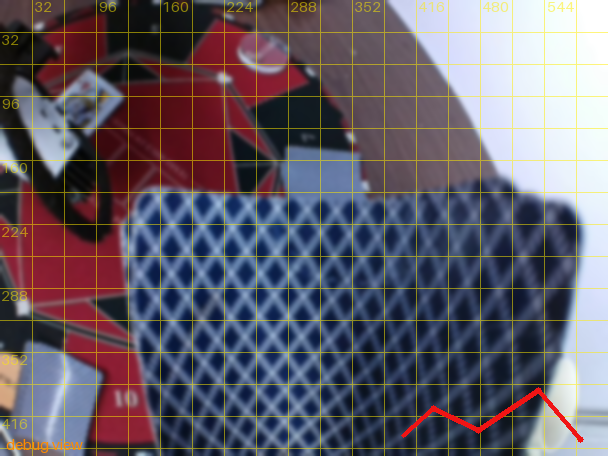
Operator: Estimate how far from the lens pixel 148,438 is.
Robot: 19.5 cm
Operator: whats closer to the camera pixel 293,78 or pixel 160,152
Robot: pixel 160,152
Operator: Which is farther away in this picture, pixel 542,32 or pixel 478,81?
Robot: pixel 478,81
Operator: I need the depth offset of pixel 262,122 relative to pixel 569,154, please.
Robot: -4.8 cm
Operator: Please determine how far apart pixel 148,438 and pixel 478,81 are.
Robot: 62.0 cm
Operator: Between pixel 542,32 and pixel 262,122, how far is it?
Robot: 41.8 cm
